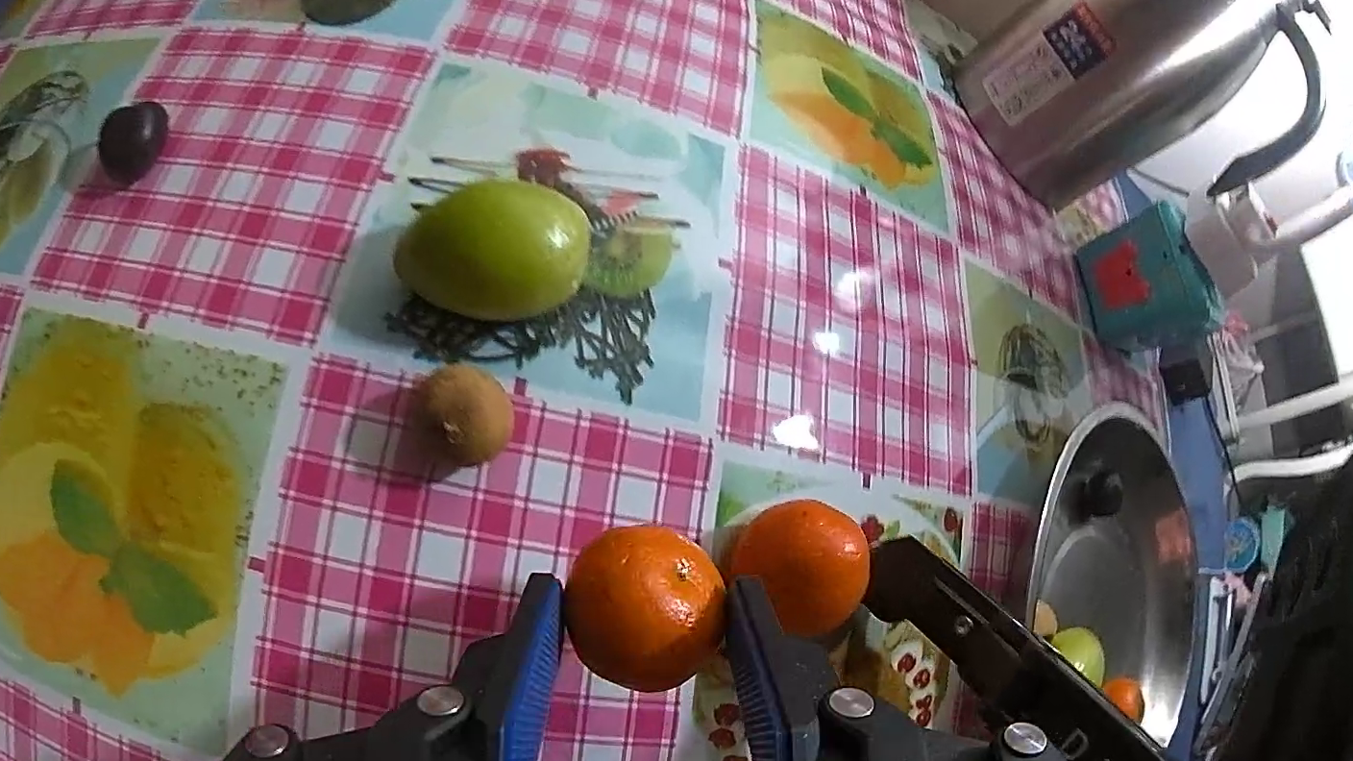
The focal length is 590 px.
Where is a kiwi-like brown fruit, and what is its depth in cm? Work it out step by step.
Position in the image: (464, 410)
Opposite edges: (437, 370), (495, 457)
Apparent size = sqrt((495 - 437)^2 + (457 - 370)^2) = 105 px
Physical size: about 2.6 cm
Depth = focal length * physical size / apparent size = 590 * 2.6 / 105 = 14.6 cm
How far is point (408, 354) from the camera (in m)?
0.157
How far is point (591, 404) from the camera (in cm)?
17.1
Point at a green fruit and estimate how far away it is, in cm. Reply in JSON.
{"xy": [502, 250], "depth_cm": 13.9}
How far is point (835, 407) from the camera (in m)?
0.200
